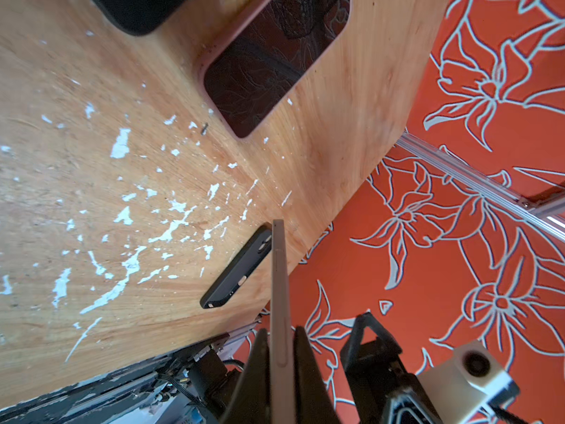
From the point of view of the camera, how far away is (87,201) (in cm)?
14.7

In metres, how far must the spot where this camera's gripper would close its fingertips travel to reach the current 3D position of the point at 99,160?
0.137

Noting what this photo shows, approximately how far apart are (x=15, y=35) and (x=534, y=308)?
0.959 meters

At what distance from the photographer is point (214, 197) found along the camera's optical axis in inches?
9.45

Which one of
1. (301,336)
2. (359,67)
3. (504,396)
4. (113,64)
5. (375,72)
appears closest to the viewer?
(301,336)

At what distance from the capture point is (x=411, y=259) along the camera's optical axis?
0.724 metres

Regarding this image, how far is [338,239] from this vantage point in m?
0.795

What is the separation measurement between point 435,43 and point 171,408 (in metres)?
0.944

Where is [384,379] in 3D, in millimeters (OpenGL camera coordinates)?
(108, -167, -264)

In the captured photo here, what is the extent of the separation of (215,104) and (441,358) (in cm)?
79.6

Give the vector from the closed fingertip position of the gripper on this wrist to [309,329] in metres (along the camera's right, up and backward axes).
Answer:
(0.086, -0.291, -0.656)

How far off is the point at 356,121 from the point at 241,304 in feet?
1.362

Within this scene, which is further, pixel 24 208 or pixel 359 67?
pixel 359 67

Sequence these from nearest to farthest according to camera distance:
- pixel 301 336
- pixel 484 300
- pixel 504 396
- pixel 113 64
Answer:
pixel 301 336
pixel 113 64
pixel 504 396
pixel 484 300

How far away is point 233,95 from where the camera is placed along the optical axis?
0.171 metres

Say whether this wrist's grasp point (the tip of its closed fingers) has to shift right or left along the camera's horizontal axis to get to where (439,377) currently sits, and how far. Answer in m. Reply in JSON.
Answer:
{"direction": "right", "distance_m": 0.163}

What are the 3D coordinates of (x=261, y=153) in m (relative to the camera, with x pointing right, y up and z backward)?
(-0.023, 0.060, -0.255)

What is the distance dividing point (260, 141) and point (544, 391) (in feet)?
2.796

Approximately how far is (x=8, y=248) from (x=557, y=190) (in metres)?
0.927

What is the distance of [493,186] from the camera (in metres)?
0.697

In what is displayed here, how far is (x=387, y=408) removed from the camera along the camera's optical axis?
185 mm

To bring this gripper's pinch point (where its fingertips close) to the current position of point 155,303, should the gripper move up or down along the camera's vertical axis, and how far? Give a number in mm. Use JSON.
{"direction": "down", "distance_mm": 51}

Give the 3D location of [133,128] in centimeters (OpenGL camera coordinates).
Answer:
(-9.2, 4.8, -14.2)

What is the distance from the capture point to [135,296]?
0.238 m

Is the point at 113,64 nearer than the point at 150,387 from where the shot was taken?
Yes

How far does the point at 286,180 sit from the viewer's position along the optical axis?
336 millimetres

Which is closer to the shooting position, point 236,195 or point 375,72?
point 236,195
